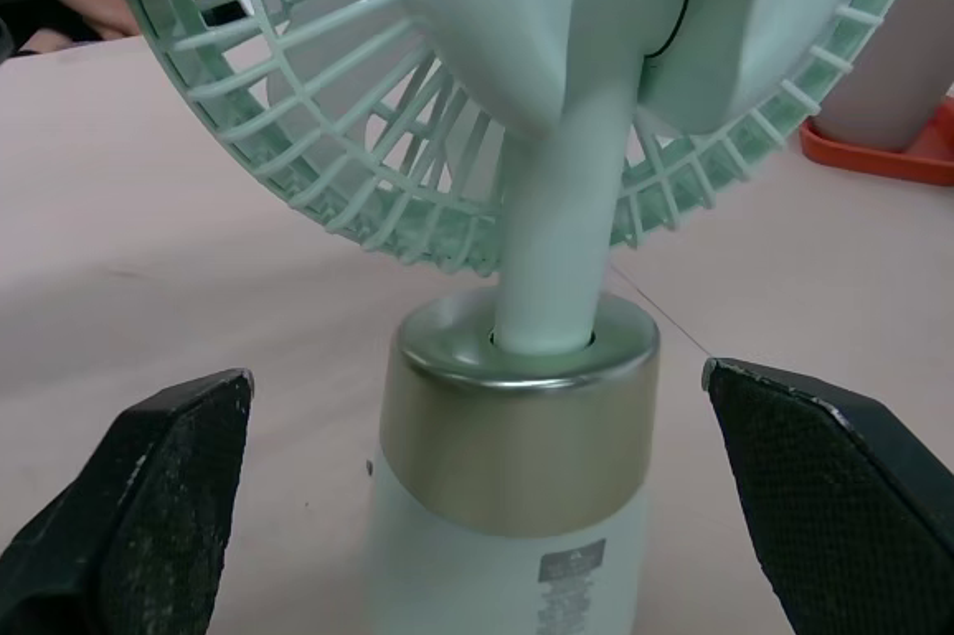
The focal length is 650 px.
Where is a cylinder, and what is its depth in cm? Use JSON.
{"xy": [509, 507], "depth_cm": 12.7}
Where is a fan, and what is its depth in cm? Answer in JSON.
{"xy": [486, 101], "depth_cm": 7.7}
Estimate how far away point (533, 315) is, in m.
0.120
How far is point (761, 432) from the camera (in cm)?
8.4
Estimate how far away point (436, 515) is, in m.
0.134
